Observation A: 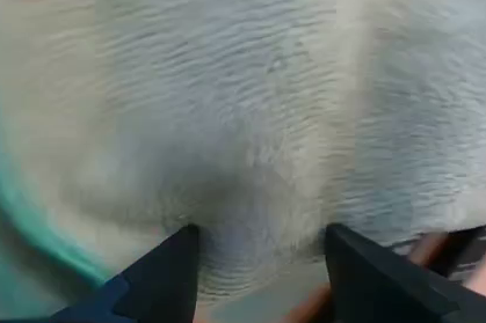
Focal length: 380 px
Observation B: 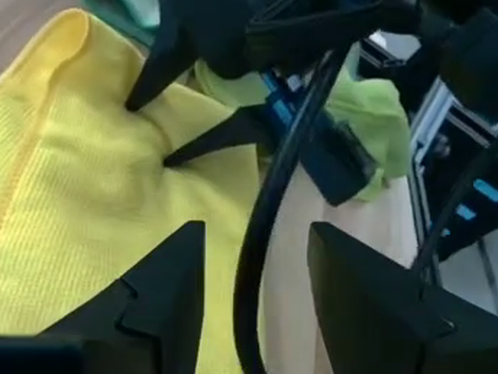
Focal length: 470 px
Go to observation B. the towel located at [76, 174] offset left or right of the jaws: 8 cm to the left
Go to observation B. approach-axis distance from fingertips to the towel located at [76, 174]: 12 cm
